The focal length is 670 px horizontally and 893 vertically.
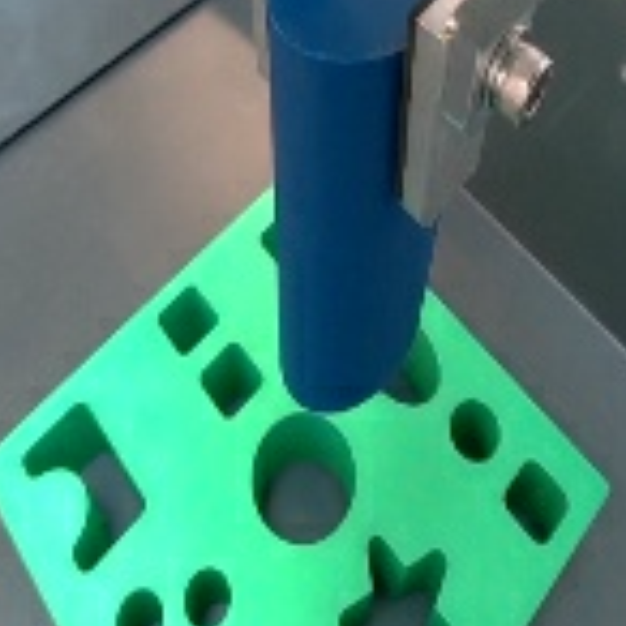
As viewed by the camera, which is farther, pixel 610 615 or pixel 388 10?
pixel 610 615

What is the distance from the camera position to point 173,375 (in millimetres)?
366

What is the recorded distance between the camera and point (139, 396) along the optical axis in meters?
0.361

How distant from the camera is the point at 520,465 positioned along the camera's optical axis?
34.6 centimetres

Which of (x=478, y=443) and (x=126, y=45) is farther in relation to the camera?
(x=126, y=45)

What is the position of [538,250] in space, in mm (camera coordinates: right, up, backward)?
(153, 32, -450)

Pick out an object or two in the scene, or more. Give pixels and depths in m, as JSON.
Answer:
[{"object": "green board", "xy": [220, 542], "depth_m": 0.331}]

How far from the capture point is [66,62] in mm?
507

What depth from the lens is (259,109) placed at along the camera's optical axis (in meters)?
0.508

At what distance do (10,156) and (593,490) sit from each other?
424mm

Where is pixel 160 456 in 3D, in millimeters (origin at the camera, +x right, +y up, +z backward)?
(-78, -55, -348)

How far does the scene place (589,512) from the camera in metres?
0.335

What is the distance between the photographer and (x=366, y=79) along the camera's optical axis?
11.5 cm

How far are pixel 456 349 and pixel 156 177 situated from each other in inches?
9.43

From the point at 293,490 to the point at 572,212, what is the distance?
218 mm

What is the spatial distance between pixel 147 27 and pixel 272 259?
23.5cm

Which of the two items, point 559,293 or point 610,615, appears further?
point 559,293

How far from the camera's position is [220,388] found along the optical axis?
15.48 inches
